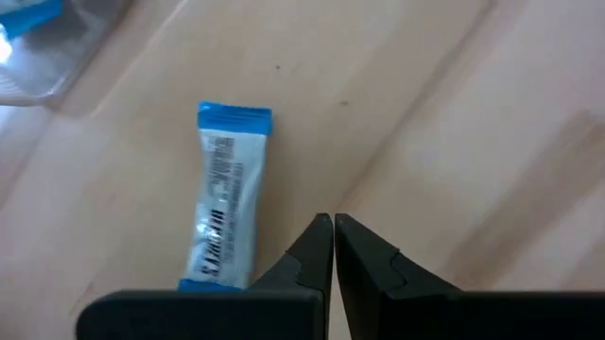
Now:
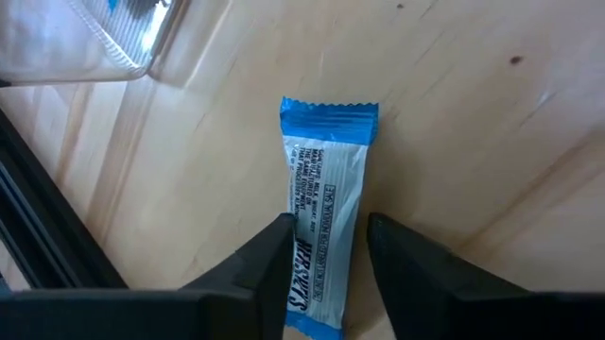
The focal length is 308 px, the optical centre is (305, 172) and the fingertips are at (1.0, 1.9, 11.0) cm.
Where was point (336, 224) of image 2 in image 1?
[243, 194]
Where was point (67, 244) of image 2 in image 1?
out of view
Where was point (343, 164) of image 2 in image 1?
[248, 148]
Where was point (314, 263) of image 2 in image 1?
[225, 228]
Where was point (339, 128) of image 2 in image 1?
[245, 124]
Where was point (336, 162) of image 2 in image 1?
[243, 147]
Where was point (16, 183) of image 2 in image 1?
out of view
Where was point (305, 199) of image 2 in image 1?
[219, 176]
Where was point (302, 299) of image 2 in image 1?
[213, 266]
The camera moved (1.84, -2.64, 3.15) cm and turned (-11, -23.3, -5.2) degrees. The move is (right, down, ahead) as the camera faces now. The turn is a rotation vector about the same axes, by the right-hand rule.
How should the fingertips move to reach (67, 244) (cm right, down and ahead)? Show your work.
Same point in image 1: out of view, so can't triangulate
Depth ≈ 21.0 cm
Right of the camera ≈ -16.5 cm
Down from the camera ≈ 5.0 cm
Offset = (right, down, depth) - fingertips = (-16.5, 5.0, 21.0) - (1.0, 1.9, 11.0) = (-17.5, 3.1, 10.0) cm
Between the fingers? no
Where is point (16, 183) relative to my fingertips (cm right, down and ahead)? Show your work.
Same point in image 1: out of view, so can't triangulate
Depth ≈ 22.2 cm
Right of the camera ≈ -21.1 cm
Down from the camera ≈ 0.8 cm
Offset = (right, down, depth) - fingertips = (-21.1, 0.8, 22.2) - (1.0, 1.9, 11.0) = (-22.1, -1.1, 11.2) cm
Between the fingers? no
